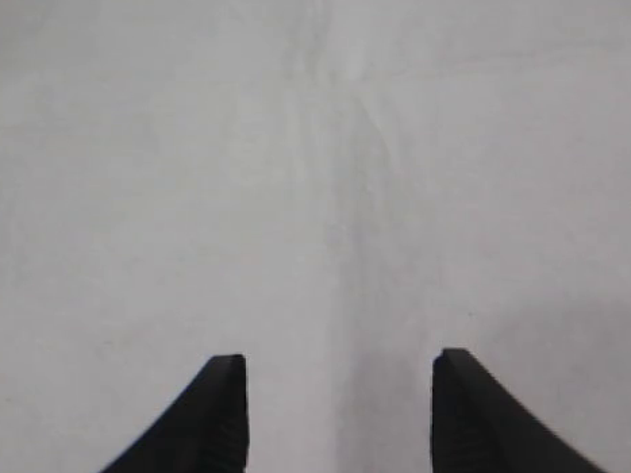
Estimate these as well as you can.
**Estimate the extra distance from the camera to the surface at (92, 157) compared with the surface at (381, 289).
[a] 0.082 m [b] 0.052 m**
[b] 0.052 m

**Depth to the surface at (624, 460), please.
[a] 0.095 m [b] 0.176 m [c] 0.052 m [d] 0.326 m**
[b] 0.176 m

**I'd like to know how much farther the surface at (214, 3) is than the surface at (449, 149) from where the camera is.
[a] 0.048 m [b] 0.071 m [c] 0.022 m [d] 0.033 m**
[b] 0.071 m

